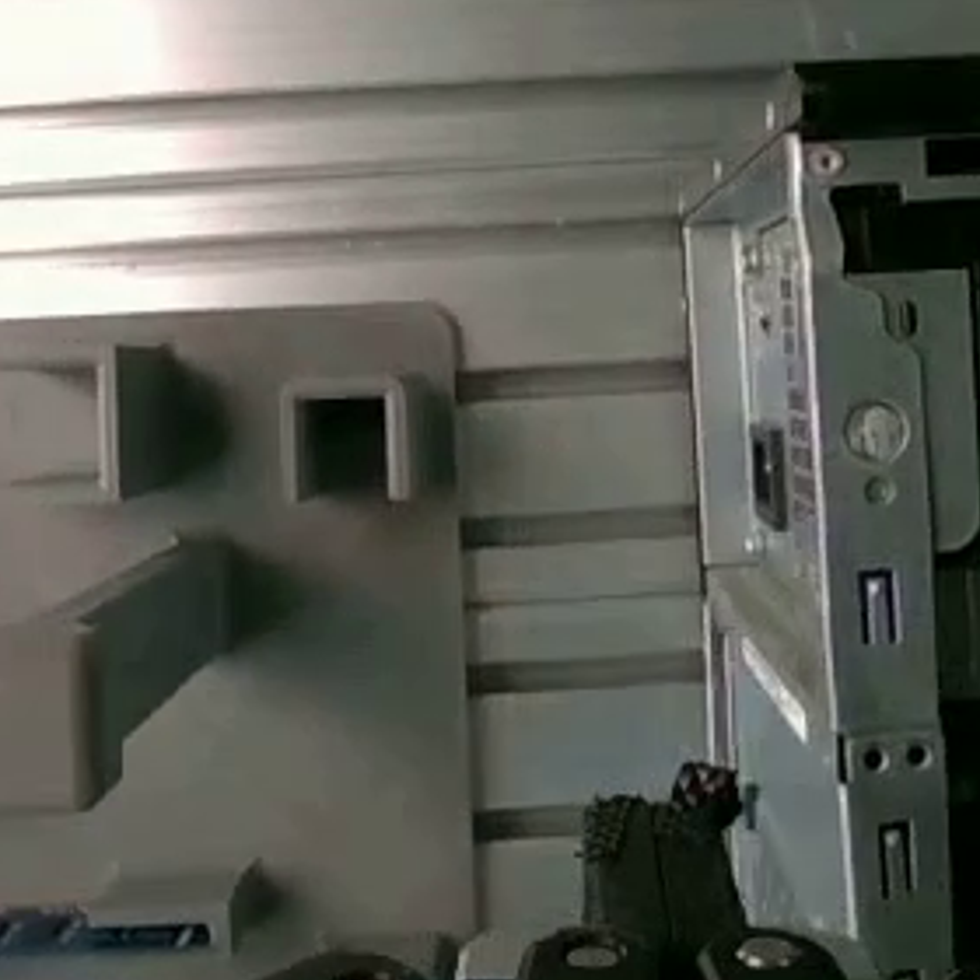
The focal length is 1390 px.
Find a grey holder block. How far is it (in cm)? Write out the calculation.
Pixel: (36, 701)
Edges: (52, 613), (117, 764)
Size in pixels = √((117 - 52)² + (764 - 613)²) = 164 px
Physical size ≈ 2.9 cm
Depth = focal length × physical size / size in pixels = 1390 × 2.9 / 164 = 24.6 cm
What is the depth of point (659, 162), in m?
0.382
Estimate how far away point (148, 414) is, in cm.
35.6
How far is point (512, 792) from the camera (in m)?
0.376
